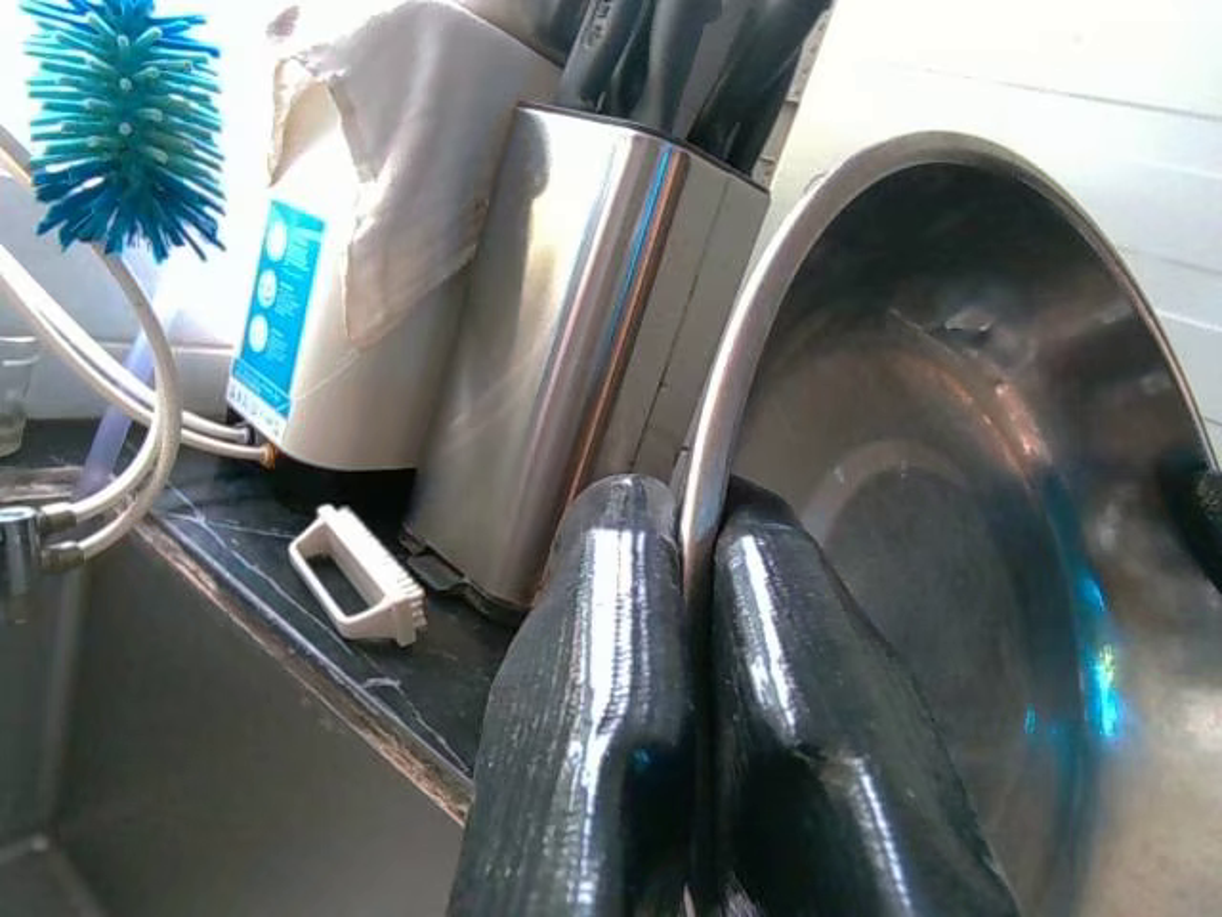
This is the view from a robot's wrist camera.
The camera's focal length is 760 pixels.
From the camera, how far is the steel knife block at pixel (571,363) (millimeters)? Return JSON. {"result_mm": 344}
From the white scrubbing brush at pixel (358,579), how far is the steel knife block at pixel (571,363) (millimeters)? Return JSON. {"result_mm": 134}
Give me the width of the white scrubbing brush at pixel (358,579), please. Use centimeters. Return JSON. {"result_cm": 3.5}
